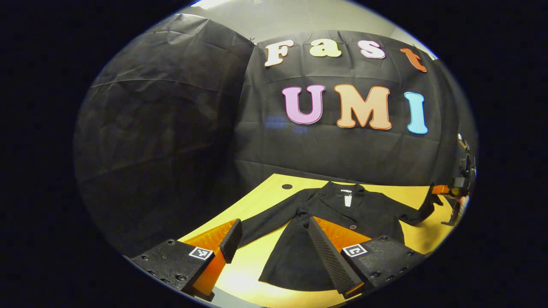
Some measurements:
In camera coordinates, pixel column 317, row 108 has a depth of 29.4 inches.
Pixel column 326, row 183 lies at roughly 23.5 inches from the camera.
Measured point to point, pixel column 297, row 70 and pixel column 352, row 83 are 15.4 inches apart.
